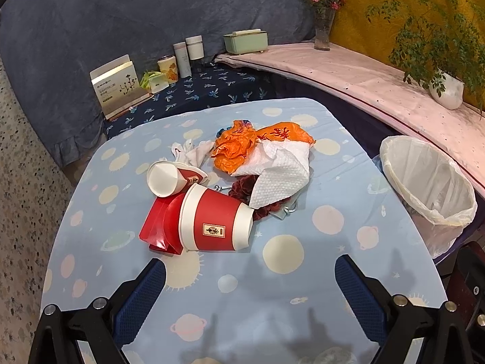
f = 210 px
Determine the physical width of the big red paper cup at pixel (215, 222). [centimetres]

8.9 centimetres

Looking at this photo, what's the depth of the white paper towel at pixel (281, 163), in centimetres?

24.1 centimetres

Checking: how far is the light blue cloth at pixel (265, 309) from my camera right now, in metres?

0.212 metres

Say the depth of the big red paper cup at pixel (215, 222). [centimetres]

24.2 centimetres

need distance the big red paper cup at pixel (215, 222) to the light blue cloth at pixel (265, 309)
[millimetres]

118 millimetres

